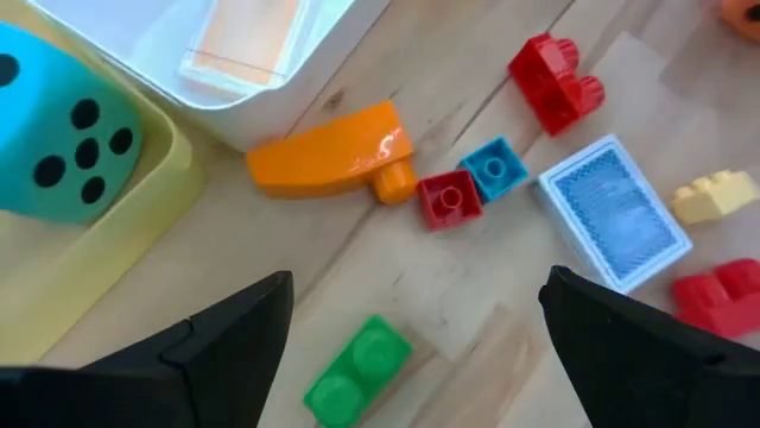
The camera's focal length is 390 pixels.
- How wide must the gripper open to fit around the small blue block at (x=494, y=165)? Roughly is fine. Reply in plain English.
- It's about 0.03 m across.
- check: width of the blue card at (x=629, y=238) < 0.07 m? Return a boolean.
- False
